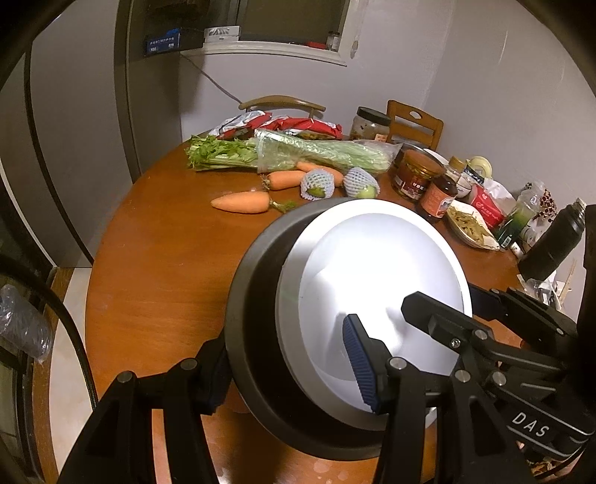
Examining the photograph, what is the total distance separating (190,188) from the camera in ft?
1.173

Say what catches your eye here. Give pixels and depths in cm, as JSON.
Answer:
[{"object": "table", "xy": [167, 260], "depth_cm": 26.2}]

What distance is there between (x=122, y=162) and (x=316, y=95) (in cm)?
107.6

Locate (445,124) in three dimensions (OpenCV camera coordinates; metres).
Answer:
(0.906, -0.823, 0.981)

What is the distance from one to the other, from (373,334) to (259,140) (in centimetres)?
35.3

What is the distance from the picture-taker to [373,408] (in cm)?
6.7

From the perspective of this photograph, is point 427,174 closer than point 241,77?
Yes

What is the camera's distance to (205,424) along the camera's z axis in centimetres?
15.8

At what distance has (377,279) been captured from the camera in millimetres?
137

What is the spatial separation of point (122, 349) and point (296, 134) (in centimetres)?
46.5

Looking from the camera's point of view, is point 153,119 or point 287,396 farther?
point 153,119

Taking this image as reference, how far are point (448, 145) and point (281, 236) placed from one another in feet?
4.748

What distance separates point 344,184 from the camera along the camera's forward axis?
39.1 cm

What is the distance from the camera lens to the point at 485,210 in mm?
453

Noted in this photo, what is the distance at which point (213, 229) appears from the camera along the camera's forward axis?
1.009 ft

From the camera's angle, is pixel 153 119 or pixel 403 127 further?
pixel 403 127

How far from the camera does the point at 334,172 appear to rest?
397mm

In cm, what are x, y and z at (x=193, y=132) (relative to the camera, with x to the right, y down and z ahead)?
(-61.6, -77.0, 112.0)
